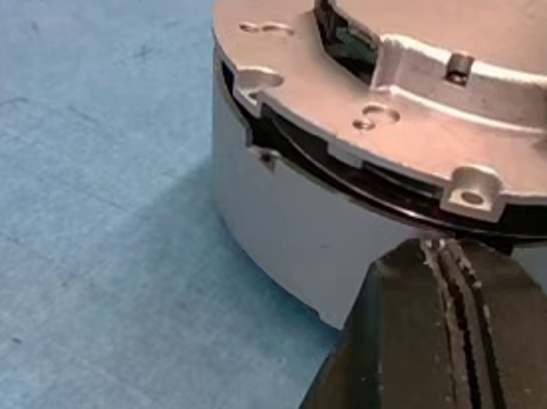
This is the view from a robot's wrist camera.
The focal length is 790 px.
The actual distance between the point at (480,34) and the point at (253,338) is close to 6cm.
Relative to the camera, the point at (229,28) is deeper than the point at (368,122) by 2cm.
The vector from the point at (299,257) to the point at (229,28) has a length of 4cm.
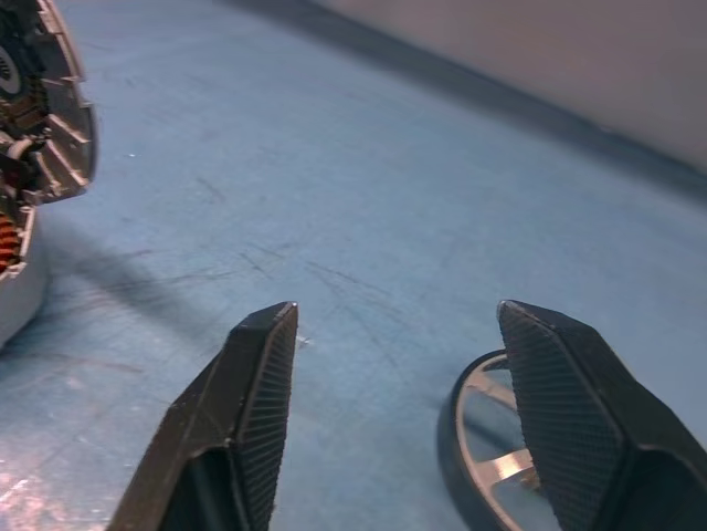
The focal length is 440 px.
The actual distance between the point at (524,214) and the point at (378,331) is close to 17cm.
The vector from the point at (620,227) to the point at (67,475) has a length of 37cm.
